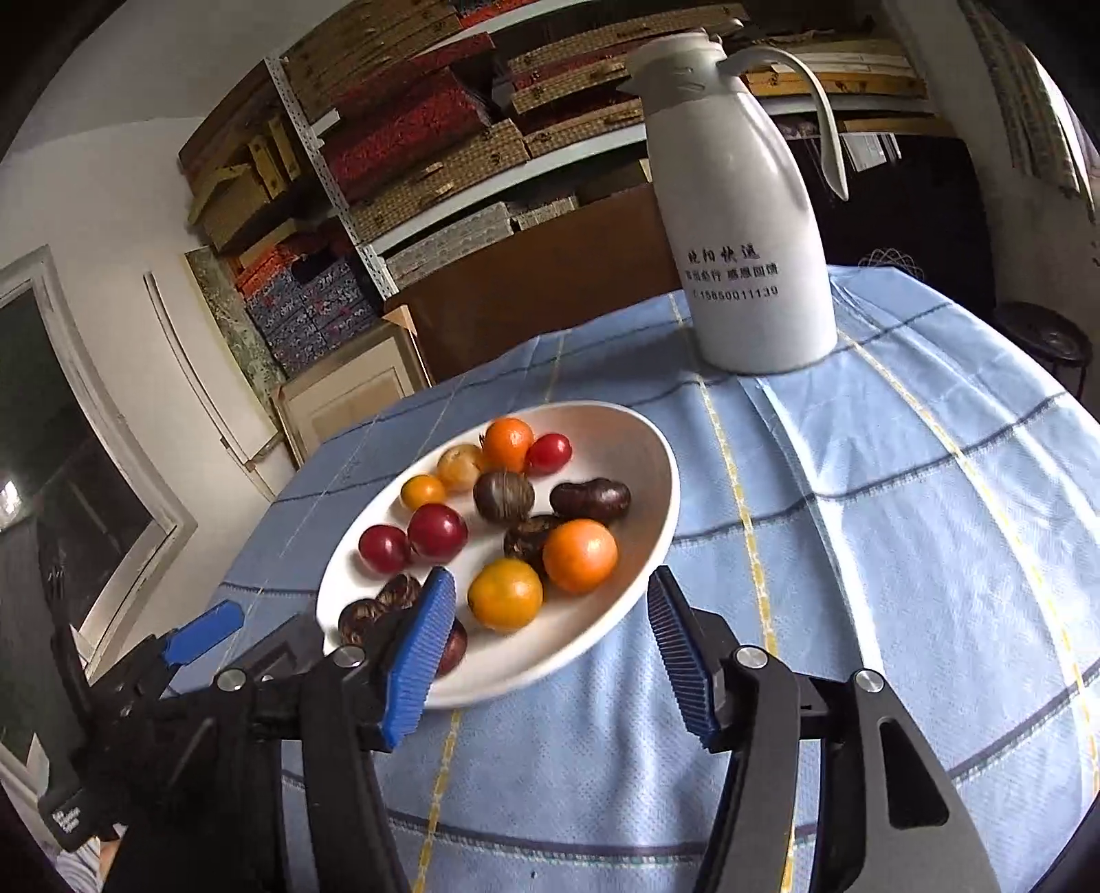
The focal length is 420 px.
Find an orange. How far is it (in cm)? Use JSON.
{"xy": [579, 555], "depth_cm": 20.0}
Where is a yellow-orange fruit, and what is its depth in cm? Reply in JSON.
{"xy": [505, 594], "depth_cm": 19.5}
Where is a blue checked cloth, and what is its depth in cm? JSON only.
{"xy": [894, 549], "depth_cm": 15.6}
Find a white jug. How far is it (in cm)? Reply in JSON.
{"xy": [749, 227], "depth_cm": 25.1}
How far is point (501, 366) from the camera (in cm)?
56.9
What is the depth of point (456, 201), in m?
0.958
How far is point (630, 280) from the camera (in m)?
1.028
